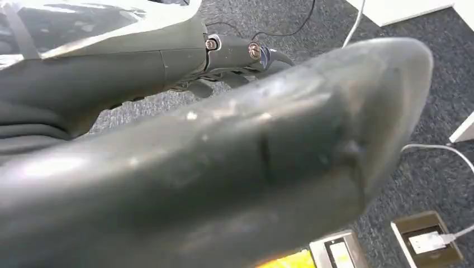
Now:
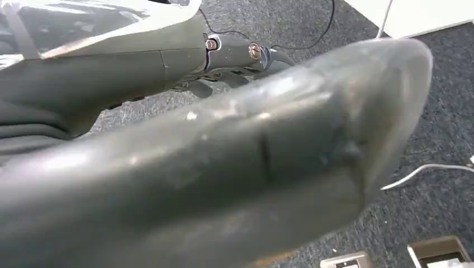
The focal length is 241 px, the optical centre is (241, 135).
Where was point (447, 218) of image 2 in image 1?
[427, 194]
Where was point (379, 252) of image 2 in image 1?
[364, 229]
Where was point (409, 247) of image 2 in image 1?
[392, 223]
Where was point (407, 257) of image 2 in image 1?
[391, 232]
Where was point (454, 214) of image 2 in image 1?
[434, 190]
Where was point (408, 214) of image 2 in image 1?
[392, 193]
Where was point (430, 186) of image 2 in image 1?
[412, 166]
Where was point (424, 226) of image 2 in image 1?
[406, 203]
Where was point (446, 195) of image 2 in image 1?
[427, 173]
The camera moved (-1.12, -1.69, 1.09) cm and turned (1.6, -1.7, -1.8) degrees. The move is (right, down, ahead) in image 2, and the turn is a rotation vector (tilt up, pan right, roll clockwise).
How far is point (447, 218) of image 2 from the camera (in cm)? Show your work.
Same point in image 1: (427, 194)
Lens distortion: small
Without the rotation = (427, 194) rotated by (-1.6, 1.7, 1.8) degrees = (438, 209)
Parallax in x = 438 - 447 = -9 px, too small to triangulate
Estimated depth: about 55.1 cm
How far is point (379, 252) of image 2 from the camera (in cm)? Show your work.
Same point in image 1: (364, 229)
Lens distortion: small
Without the rotation = (364, 229) rotated by (-1.6, 1.7, 1.8) degrees = (371, 242)
Parallax in y = 242 - 252 = -10 px
Pixels from centre = 242 - 135 = 107 px
Depth = (focal length * move down - pixels from centre * move ahead) / parallax = (241 * (-1.69) - 107 * 1.09) / (-10) = (-407.29 - 116.63) / (-10) = -523.92 / (-10) = 52.4 cm
